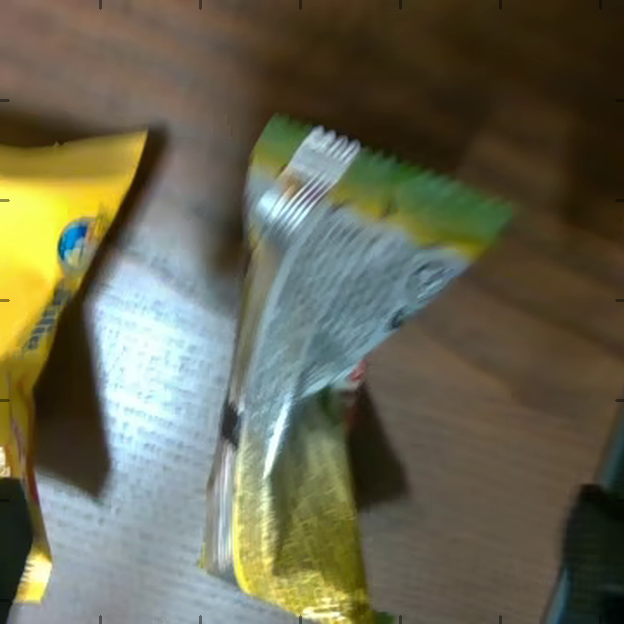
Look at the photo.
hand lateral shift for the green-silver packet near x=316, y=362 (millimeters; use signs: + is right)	5
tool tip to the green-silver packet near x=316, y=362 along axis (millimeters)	24
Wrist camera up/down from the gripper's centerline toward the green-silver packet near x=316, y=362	up
